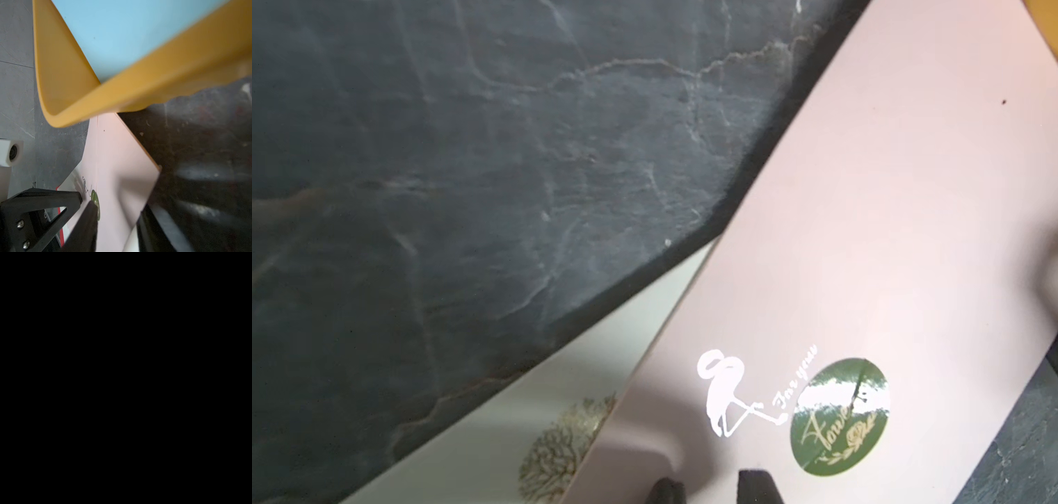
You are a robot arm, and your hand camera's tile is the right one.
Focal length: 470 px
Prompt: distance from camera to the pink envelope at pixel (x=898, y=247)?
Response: It's roughly 10.8 cm from the lens.

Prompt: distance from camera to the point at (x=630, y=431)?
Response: It's roughly 9.0 cm from the lens.

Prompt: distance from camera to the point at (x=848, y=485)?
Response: It's roughly 11.4 cm from the lens.

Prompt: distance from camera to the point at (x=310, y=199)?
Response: It's roughly 6.7 cm from the lens.

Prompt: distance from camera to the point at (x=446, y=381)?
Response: It's roughly 7.8 cm from the lens.

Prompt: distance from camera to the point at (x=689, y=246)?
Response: It's roughly 9.3 cm from the lens.

